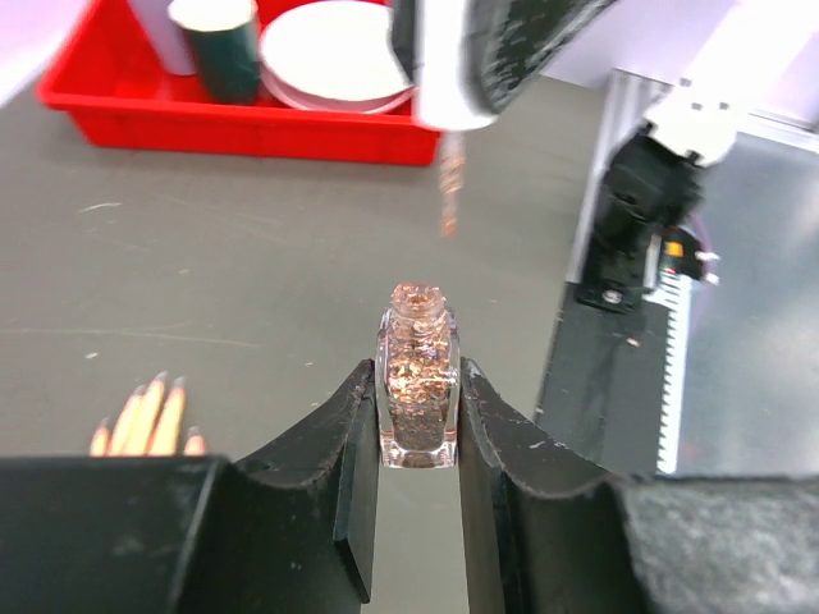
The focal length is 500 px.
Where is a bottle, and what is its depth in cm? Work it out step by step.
Location: (419, 348)
Endpoints: (418, 284), (418, 467)
Apparent size = 467 − 284 = 183 px
Real size ≈ 4.7 cm
Depth = focal length × real size ÷ apparent size = 500 × 4.7 ÷ 183 = 12.8 cm
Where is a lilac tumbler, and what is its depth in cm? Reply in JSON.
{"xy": [163, 32], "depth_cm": 59.1}
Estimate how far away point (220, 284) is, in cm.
50.3
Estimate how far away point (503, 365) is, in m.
0.483
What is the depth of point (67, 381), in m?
0.442
